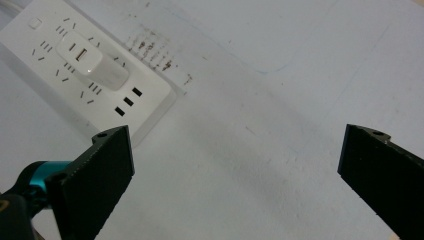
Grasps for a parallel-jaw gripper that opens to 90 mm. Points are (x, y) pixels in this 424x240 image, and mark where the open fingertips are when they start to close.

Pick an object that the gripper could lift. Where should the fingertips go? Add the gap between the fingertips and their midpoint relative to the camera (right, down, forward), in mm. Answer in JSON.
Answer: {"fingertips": [[81, 85], [113, 49]], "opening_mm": 50, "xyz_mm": [-118, -54, 224]}

